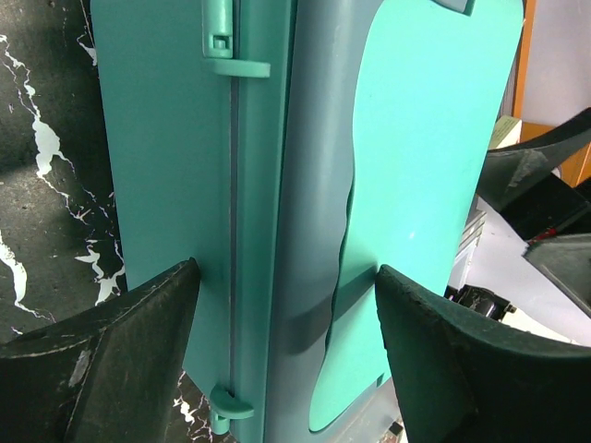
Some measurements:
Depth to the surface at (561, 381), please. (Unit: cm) 4.8 centimetres
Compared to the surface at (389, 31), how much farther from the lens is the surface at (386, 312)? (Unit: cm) 3.0 centimetres
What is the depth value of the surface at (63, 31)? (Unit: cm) 17.1 centimetres
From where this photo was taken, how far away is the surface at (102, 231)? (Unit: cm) 21.8 centimetres
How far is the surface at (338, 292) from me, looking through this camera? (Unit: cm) 12.8 centimetres
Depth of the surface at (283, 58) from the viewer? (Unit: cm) 8.5 centimetres
